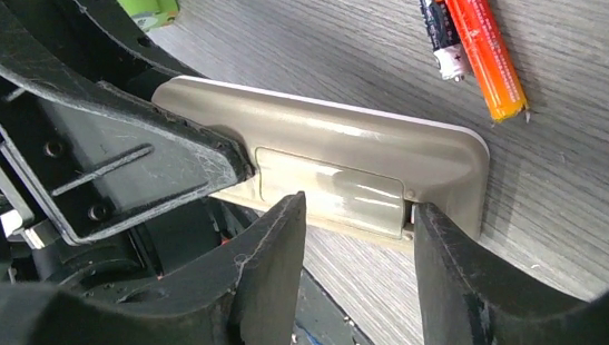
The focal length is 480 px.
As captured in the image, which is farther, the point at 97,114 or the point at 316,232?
the point at 316,232

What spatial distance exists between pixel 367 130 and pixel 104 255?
0.891 ft

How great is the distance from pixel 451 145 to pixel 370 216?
3.6 cm

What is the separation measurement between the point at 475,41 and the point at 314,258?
0.21m

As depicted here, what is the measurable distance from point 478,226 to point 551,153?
0.04 m

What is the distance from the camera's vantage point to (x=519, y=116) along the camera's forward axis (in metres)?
0.13

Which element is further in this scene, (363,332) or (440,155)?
(363,332)

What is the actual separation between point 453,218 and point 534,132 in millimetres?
37

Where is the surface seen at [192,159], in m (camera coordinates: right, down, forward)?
(-0.039, -0.005, 0.178)

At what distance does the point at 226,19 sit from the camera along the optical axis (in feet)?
0.97

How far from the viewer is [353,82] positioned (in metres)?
0.20

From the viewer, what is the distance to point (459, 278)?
0.269 feet

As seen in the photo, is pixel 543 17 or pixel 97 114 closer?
pixel 543 17

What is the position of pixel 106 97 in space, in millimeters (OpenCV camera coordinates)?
(-71, -27, 183)

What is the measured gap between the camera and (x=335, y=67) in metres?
0.21

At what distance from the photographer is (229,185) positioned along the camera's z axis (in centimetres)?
17.6

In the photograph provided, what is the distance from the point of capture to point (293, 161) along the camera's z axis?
0.17 metres

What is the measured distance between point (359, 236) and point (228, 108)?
0.211 ft

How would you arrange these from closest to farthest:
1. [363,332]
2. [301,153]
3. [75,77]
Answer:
[301,153], [75,77], [363,332]

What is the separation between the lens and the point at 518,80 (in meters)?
0.12

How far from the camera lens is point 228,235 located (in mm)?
415

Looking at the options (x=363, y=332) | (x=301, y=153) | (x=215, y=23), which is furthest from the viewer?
(x=215, y=23)

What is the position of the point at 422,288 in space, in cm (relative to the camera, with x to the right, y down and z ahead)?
(3.0, 3.0, 12.1)
